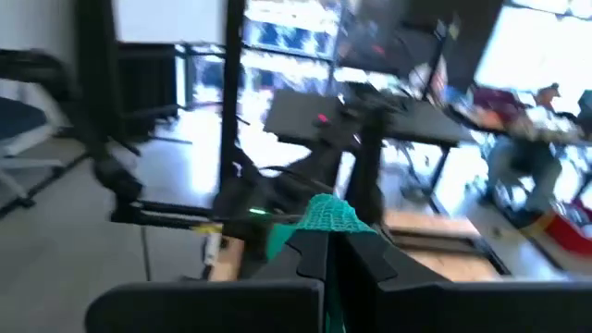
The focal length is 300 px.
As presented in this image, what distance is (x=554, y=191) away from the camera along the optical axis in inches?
101.75

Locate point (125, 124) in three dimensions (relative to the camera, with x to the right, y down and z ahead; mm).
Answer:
(-1542, -375, 2597)

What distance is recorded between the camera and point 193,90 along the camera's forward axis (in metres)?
3.24

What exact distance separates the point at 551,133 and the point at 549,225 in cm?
93.9

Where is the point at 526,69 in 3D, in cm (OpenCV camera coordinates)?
(235.3, -101.7, 308.9)

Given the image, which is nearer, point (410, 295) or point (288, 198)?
point (410, 295)

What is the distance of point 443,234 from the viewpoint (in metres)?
0.88

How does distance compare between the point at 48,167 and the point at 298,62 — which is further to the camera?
the point at 298,62

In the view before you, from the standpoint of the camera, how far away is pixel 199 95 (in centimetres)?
331.7

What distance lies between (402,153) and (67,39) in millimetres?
3232

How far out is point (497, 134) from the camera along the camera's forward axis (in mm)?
2126

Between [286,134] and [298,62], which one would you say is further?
[298,62]

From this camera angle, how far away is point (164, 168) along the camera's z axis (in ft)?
7.95

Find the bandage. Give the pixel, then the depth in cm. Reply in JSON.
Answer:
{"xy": [329, 217], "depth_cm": 9.4}

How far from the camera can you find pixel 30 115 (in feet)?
5.92

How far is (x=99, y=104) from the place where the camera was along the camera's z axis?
8.230ft

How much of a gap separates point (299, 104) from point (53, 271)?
1.45 meters

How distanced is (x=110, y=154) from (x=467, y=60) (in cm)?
330.0
